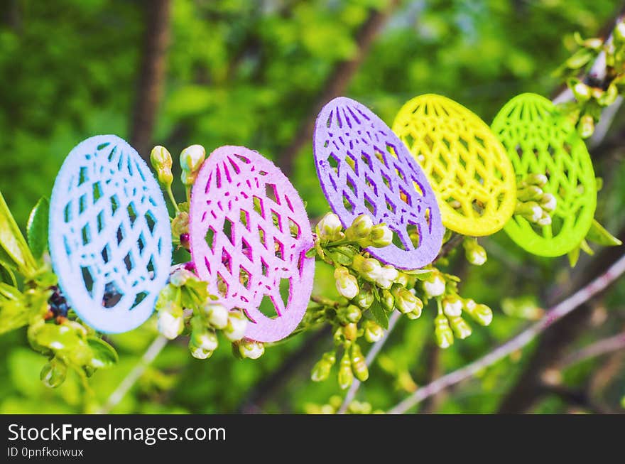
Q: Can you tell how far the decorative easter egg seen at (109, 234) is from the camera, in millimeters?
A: 251
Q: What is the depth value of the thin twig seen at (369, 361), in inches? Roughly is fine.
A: 15
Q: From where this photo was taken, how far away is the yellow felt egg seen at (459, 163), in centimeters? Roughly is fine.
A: 32
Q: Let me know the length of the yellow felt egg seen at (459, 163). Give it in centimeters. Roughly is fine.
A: 6
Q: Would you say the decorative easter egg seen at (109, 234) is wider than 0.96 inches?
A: Yep.
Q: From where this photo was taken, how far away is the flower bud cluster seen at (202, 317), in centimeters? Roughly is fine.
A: 25
